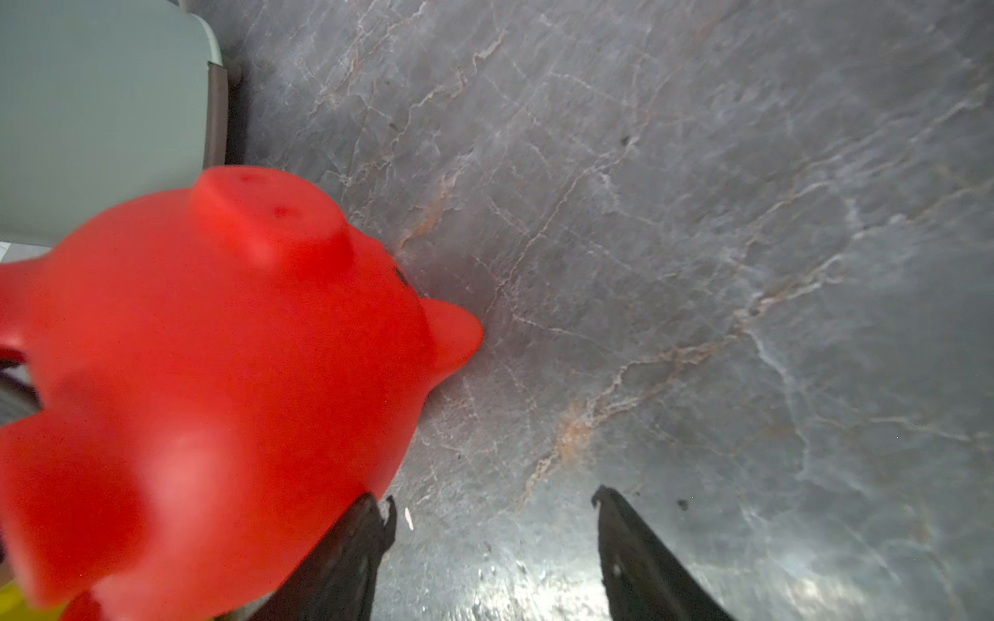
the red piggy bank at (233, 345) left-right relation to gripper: left
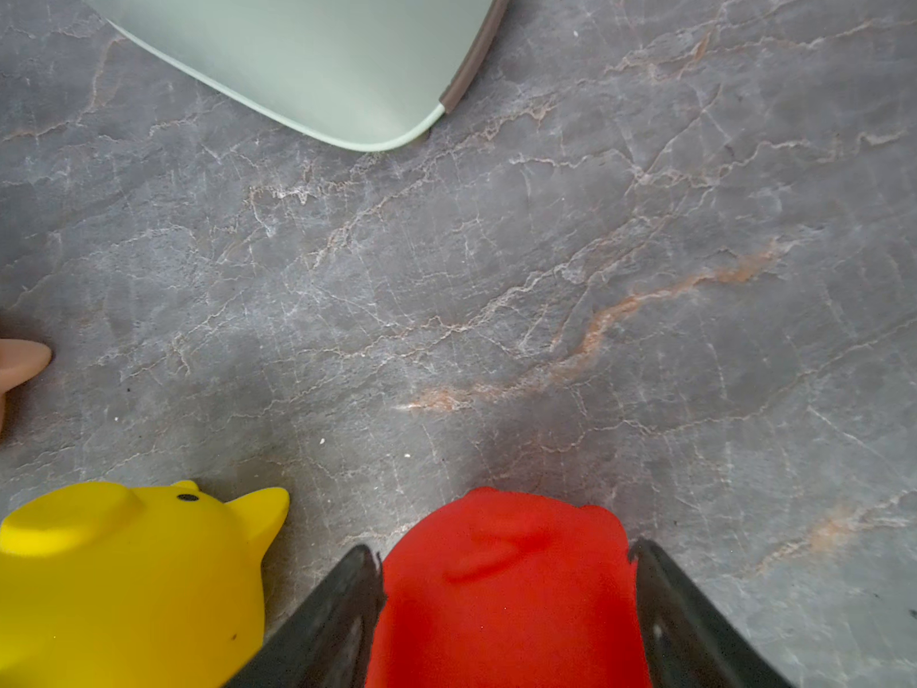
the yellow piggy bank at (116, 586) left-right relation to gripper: left
